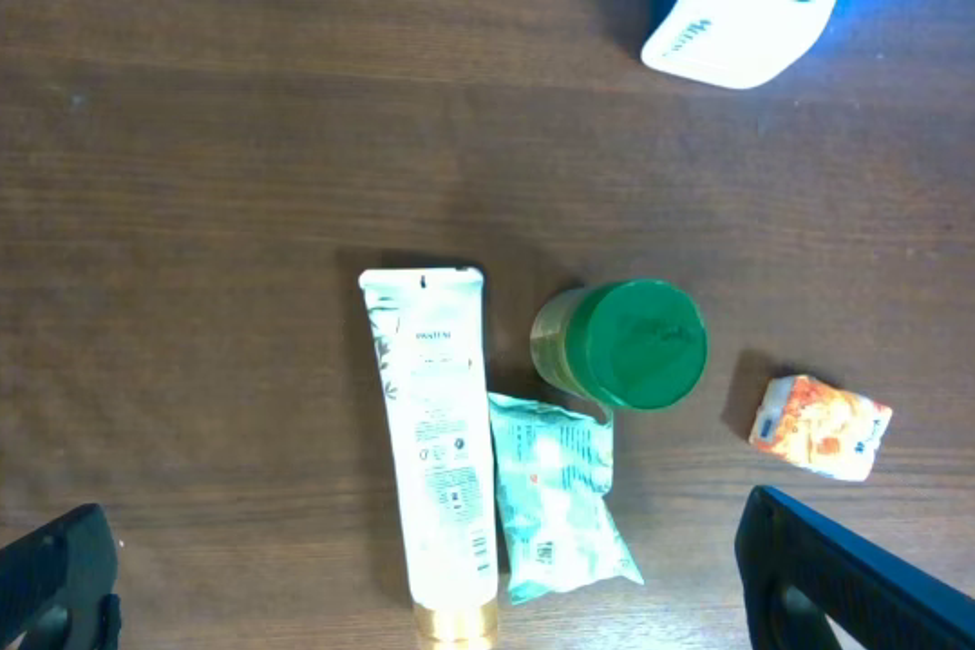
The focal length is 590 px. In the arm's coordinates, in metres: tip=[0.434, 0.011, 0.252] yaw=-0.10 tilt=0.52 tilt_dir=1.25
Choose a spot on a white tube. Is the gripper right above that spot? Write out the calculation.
White tube: at (424, 301)
Spot straight below the gripper: (355, 405)
Offset right in the image ≈ 0.038 m
Offset up in the image ≈ 0.061 m
Image right, in the arm's axes = (cos(yaw), sin(yaw)) = (cos(-0.10), sin(-0.10)) = (0.995, -0.100)
Image up, in the arm's axes = (-sin(yaw), cos(yaw)) = (0.100, 0.995)
Move = offset right × image right + offset up × image up = 0.038 × (0.995, -0.100) + 0.061 × (0.100, 0.995) = (0.044, 0.057) m
New position = tip + move = (0.434, 0.011) + (0.044, 0.057) = (0.478, 0.068) m
Distance to move = √(0.044² + 0.057²) = 0.072 m
Lined up (within 0.02 m)? 0.072 ≥ 0.02, so no
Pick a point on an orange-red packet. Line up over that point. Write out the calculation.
Orange-red packet: at (818, 426)
Spot straight below the gripper: (355, 405)
Offset right in the image ≈ 0.289 m
Offset up in the image ≈ -0.013 m
Image right, in the arm's axes = (cos(yaw), sin(yaw)) = (cos(-0.10), sin(-0.10)) = (0.995, -0.100)
Image up, in the arm's axes = (-sin(yaw), cos(yaw)) = (0.100, 0.995)
Move = offset right × image right + offset up × image up = 0.289 × (0.995, -0.100) + (-0.013) × (0.100, 0.995) = (0.286, -0.042) m
New position = tip + move = (0.434, 0.011) + (0.286, -0.042) = (0.720, -0.031) m
Distance to move = √(0.286² + (-0.042)²) = 0.289 m
Lined up to begin with (within 0.02 m)? 0.289 ≥ 0.02, so no
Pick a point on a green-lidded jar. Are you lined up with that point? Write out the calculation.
Green-lidded jar: at (617, 334)
Spot straight below the gripper: (355, 405)
Offset right in the image ≈ 0.125 m
Offset up in the image ≈ 0.041 m
Image right, in the arm's axes = (cos(yaw), sin(yaw)) = (cos(-0.10), sin(-0.10)) = (0.995, -0.100)
Image up, in the arm's axes = (-sin(yaw), cos(yaw)) = (0.100, 0.995)
Move = offset right × image right + offset up × image up = 0.125 × (0.995, -0.100) + 0.041 × (0.100, 0.995) = (0.128, 0.028) m
New position = tip + move = (0.434, 0.011) + (0.128, 0.028) = (0.562, 0.039) m
Distance to move = √(0.128² + 0.028²) = 0.131 m
Lined up (within 0.02 m)? 0.131 ≥ 0.02, so no
